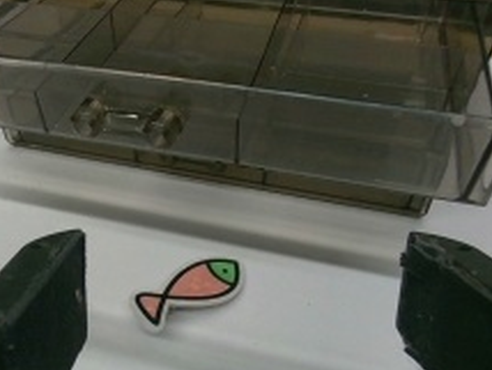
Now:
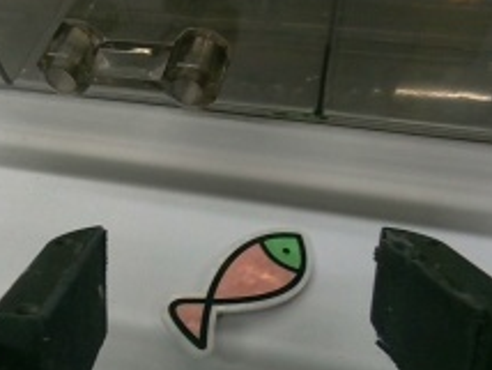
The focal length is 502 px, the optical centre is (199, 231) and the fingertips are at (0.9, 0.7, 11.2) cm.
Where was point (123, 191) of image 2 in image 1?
[110, 225]
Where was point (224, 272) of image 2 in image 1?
[177, 279]
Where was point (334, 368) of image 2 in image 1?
[254, 350]
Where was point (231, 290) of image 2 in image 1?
[181, 291]
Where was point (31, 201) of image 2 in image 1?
[40, 226]
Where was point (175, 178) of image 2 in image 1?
[150, 219]
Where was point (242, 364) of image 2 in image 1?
[187, 342]
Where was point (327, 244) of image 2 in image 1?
[256, 269]
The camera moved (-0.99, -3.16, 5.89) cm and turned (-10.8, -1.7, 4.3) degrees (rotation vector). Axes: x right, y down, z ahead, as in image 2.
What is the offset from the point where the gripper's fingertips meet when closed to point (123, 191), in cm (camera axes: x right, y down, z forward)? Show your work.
In image 1: (110, 225)
Lens distortion: small
Corrected for the turn = (110, 225) rotated by (10.8, 1.7, -4.3) degrees = (120, 136)
Disparity in y = 136 - 191 = -55 px
Pixels from centre = 136 - 231 = -95 px
Depth = (focal length * move down - pixels from centre * move ahead) / disparity = (502 * (-3.16) - (-95) * 5.89) / (-55) = (-1586.32 - (-559.55)) / (-55) = -1026.77 / (-55) = 18.7 cm
Right of the camera = (x - centre x) * depth / focal length = (123 - 199) * 18.7 / 502 = -2.8 cm
Down from the camera = (y - centre y) * depth / focal length = (191 - 231) * 18.7 / 502 = -1.5 cm
From the fingertips = (right, down, depth) - fingertips = (-2.8, -1.5, 18.7) - (0.9, 0.7, 11.2) = (-3.7, -2.2, 7.5) cm
Is that point where the fingertips would close? no
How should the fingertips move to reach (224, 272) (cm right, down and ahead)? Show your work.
In image 1: (177, 279)
Lens distortion: small
Corrected for the turn = (177, 279) rotated by (10.8, 1.7, -4.3) degrees = (192, 185)
Disparity in y = 185 - 272 = -87 px
Pixels from centre = 185 - 231 = -46 px
Depth = (focal length * move down - pixels from centre * move ahead) / disparity = (502 * (-3.16) - (-46) * 5.89) / (-87) = (-1586.32 - (-270.94)) / (-87) = -1315.38 / (-87) = 15.1 cm
Right of the camera = (x - centre x) * depth / focal length = (224 - 199) * 15.1 / 502 = 0.8 cm
Down from the camera = (y - centre y) * depth / focal length = (272 - 231) * 15.1 / 502 = 1.2 cm
From the fingertips = (right, down, depth) - fingertips = (0.8, 1.2, 15.1) - (0.9, 0.7, 11.2) = (-0.1, 0.5, 3.9) cm
Is that point where the fingertips would close? no
